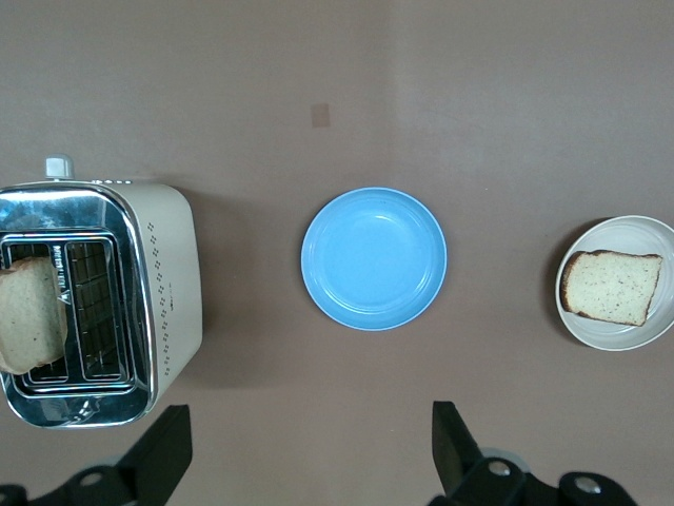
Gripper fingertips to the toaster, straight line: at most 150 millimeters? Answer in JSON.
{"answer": false}

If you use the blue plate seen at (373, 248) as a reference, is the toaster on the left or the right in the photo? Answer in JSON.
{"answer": "left"}

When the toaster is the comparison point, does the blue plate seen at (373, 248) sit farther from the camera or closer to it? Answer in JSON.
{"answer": "farther"}

